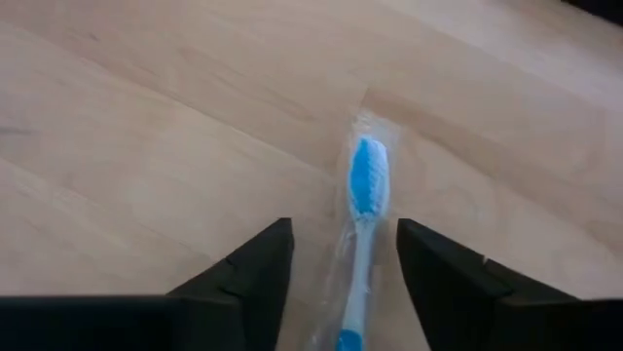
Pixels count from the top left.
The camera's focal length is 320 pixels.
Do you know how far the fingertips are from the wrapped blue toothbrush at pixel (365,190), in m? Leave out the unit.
0.016
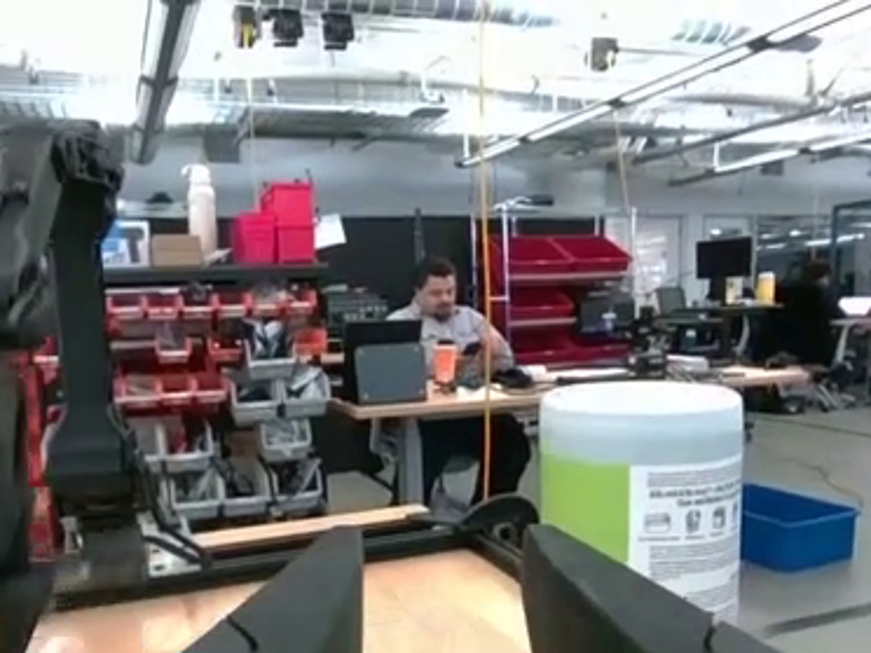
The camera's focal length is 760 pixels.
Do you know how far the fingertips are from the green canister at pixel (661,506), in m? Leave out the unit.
0.296
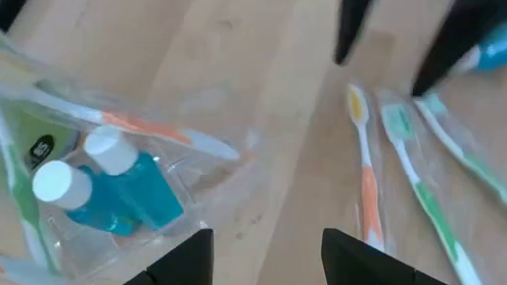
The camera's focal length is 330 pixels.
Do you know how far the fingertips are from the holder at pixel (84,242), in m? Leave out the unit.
0.195
